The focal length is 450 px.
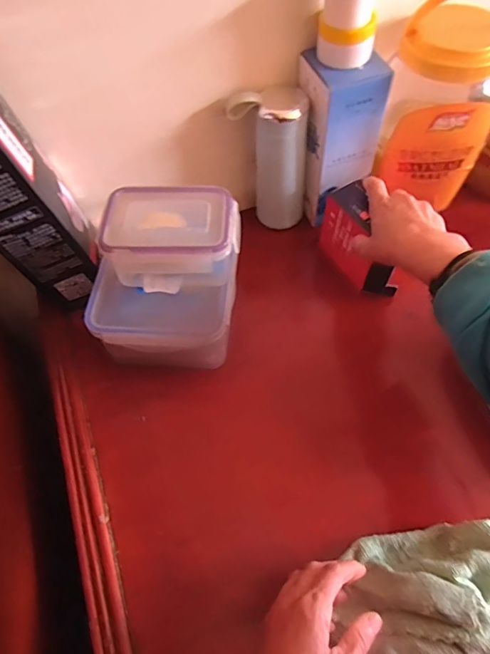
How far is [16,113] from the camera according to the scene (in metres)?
0.440

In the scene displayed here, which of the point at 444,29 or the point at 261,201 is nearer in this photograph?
the point at 444,29

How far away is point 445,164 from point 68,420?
52.1 centimetres

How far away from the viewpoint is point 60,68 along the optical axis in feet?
1.484

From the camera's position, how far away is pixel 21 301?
0.651 meters

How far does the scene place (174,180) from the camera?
563 millimetres

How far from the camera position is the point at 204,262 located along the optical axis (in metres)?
0.417

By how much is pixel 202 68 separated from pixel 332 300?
12.97 inches

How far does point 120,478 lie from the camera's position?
459 millimetres

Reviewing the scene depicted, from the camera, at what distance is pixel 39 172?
41.9 centimetres

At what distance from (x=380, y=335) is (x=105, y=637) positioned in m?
0.452

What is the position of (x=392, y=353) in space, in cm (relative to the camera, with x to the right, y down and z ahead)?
(19.7, 3.6, 60.0)

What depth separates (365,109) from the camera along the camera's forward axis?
478mm

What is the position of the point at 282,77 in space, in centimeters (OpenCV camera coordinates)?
(4.2, -27.9, 50.2)

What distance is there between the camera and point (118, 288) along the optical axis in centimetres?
47.4

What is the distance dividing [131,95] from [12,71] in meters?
0.124

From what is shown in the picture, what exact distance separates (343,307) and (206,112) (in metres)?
0.303

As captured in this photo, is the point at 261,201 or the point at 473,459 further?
the point at 261,201

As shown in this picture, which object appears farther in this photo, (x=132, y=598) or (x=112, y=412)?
(x=112, y=412)

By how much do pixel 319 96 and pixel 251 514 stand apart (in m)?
0.435

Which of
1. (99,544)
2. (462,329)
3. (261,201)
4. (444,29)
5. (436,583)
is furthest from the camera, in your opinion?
(261,201)

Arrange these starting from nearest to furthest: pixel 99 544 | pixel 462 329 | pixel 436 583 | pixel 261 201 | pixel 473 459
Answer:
pixel 462 329, pixel 436 583, pixel 99 544, pixel 473 459, pixel 261 201

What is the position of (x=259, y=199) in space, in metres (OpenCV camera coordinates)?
(0.019, -0.170, 0.599)
